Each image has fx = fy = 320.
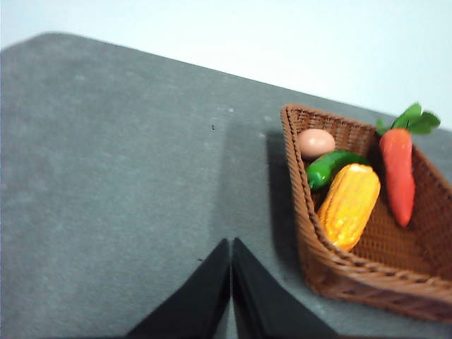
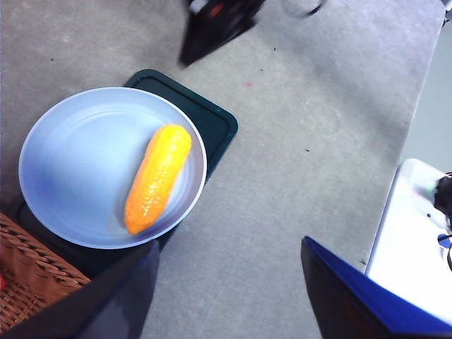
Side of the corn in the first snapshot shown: right.
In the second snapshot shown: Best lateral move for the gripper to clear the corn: right.
